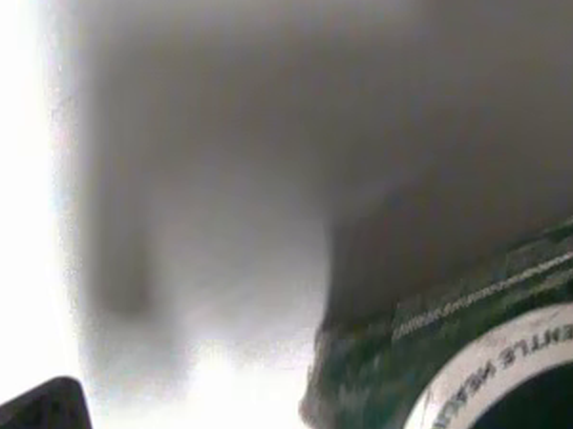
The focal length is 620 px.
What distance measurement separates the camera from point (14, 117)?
0.113 meters

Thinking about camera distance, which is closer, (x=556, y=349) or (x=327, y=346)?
(x=556, y=349)

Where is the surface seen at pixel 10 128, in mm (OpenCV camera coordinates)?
(-46, -15, 114)

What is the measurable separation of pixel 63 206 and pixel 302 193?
0.136 feet

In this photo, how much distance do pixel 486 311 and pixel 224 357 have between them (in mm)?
49

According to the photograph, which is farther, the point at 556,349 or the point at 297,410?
the point at 297,410

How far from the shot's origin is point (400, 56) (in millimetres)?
102

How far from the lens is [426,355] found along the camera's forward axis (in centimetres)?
8.6

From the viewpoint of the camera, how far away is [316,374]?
0.363 ft

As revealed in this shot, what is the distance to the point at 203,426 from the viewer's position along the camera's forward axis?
0.381 ft

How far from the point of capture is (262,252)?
0.110m

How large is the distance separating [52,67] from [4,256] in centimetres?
3.4

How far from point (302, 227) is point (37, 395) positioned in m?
0.046

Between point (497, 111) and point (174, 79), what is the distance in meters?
0.055

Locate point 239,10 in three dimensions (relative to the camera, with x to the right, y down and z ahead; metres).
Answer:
(-0.007, -0.034, 0.105)

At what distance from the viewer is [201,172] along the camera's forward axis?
0.361 feet

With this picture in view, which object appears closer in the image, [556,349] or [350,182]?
[556,349]

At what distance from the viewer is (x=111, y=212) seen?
11.3cm

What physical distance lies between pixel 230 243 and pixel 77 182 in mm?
28

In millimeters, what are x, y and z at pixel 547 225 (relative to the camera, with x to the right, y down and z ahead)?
(45, 2, 102)

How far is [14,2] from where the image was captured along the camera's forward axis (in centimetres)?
10.9
